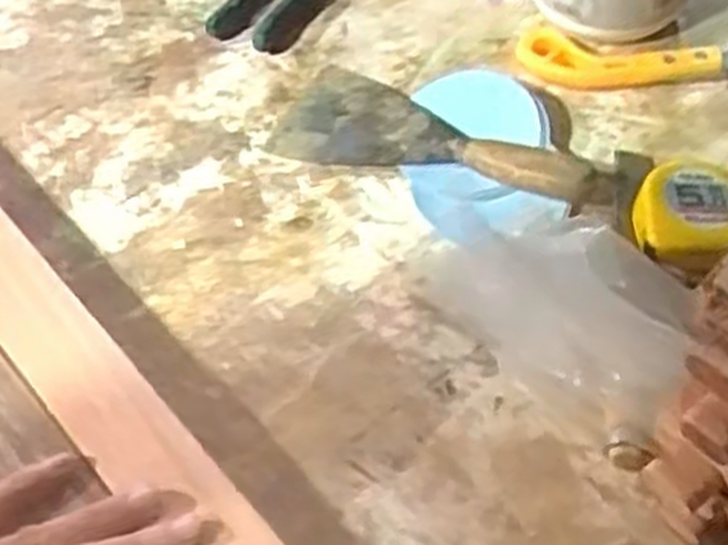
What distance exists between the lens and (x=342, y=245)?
59.2 cm

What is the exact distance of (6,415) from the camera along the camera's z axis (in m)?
0.504

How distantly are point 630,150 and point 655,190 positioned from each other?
0.219ft

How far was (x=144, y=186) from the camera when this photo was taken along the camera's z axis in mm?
626

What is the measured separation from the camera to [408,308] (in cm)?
56.3

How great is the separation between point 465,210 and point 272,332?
0.137 metres

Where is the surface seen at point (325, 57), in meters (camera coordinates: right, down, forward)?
(-0.026, -0.147, 0.689)

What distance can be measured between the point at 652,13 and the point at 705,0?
0.074m

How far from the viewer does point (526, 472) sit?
1.643ft

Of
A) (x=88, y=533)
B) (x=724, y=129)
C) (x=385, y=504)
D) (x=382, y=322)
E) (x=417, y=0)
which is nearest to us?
(x=88, y=533)

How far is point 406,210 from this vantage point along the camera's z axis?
0.601m

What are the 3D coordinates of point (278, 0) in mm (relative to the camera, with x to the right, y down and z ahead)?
(-62, -195, 725)

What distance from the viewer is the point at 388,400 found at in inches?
20.80

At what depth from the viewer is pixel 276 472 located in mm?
508

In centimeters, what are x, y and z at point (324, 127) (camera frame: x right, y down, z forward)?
(-2.5, -9.3, 64.6)

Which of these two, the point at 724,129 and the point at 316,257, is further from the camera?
the point at 724,129

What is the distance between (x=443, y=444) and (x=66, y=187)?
29.0 centimetres

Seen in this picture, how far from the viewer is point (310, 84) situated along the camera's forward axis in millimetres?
672

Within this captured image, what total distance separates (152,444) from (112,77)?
301 mm

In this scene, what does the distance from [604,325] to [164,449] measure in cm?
22.1

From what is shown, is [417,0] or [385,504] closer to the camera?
[385,504]

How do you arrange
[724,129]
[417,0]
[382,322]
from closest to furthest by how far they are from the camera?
[382,322], [724,129], [417,0]

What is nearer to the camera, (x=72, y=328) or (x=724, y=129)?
(x=72, y=328)
